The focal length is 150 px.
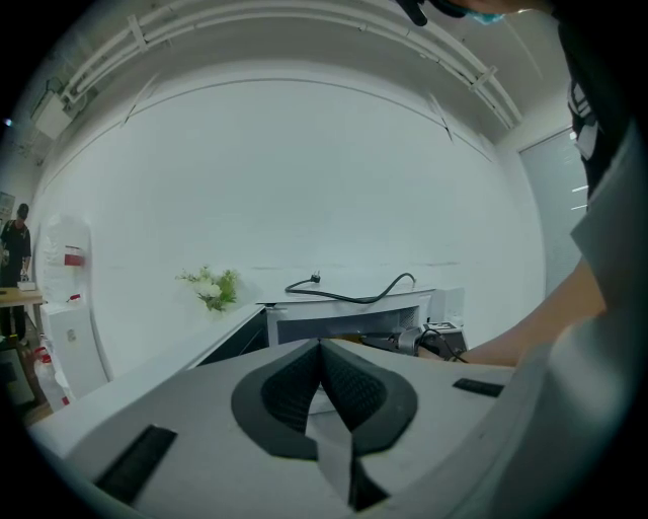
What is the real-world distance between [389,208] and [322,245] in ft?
1.21

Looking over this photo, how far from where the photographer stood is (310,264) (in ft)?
1.88

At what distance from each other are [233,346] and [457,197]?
126.5 cm

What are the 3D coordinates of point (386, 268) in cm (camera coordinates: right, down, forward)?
(26.6, 3.8, 63.0)

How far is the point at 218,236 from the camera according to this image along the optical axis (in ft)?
1.71

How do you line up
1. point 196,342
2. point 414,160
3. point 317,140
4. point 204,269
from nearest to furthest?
point 196,342
point 204,269
point 317,140
point 414,160

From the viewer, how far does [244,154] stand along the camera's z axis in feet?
1.84

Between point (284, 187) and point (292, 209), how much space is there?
4.17 inches

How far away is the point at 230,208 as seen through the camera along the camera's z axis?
537mm

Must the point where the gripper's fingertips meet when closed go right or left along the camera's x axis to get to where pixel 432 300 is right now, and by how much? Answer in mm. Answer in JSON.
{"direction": "right", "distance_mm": 236}

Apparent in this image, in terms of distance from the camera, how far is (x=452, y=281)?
70.3 cm

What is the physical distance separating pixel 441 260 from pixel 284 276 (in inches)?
31.15

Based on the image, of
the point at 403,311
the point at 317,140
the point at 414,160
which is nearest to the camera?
the point at 403,311

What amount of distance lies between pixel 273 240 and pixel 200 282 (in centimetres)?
29.5

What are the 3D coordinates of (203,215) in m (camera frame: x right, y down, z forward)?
(-0.492, -0.179, 0.514)

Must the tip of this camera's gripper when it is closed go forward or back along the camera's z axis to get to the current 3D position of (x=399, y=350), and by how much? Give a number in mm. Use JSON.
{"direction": "forward", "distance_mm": 106}

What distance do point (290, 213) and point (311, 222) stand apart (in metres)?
0.09

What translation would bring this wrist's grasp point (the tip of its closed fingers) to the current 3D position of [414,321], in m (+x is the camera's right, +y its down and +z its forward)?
(0.196, 0.088, 0.193)

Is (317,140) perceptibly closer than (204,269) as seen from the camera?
No

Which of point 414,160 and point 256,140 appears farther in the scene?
point 414,160

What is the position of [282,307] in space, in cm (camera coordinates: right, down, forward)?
(-6.7, 7.8, 23.7)

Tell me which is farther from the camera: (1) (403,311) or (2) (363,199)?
(2) (363,199)

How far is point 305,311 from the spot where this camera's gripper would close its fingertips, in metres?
0.14

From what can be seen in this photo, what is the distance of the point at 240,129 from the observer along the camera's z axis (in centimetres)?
56.3

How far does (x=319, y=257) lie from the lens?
0.58 metres

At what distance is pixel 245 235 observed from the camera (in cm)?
54.0

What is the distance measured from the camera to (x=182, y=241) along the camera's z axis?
490mm
